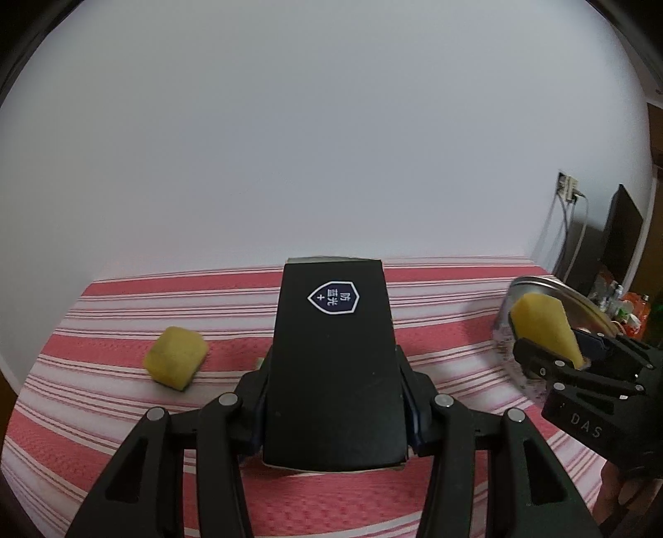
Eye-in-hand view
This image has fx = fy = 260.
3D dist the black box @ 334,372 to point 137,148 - 18.4 in
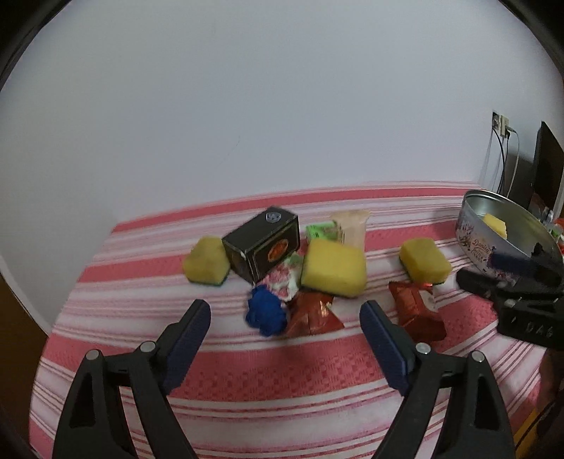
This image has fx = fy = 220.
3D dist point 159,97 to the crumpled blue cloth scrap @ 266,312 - 17.7 in
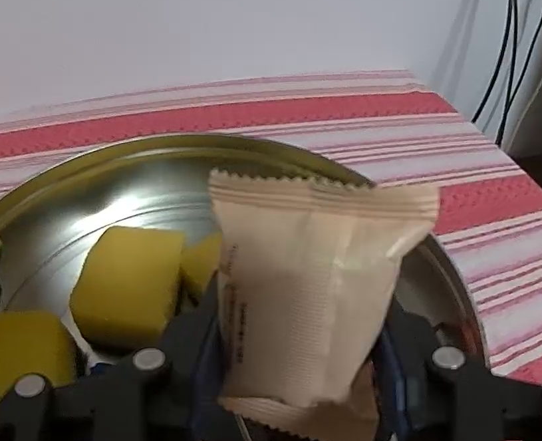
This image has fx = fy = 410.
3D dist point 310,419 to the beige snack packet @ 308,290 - 1.5 in
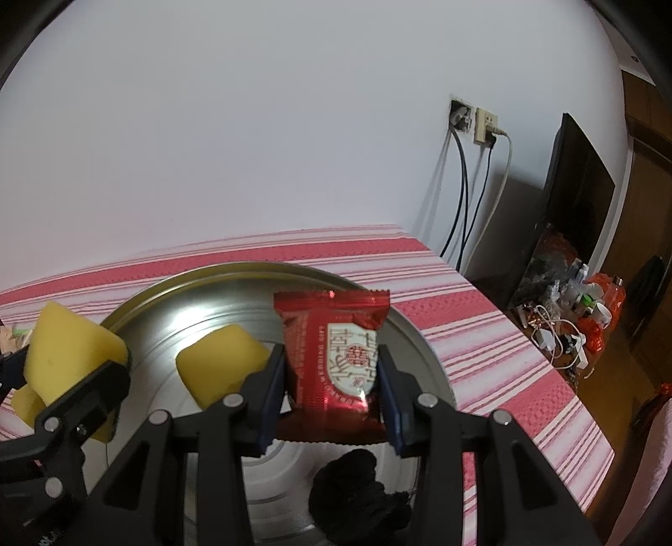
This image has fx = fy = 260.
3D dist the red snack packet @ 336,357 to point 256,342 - 4.6 in
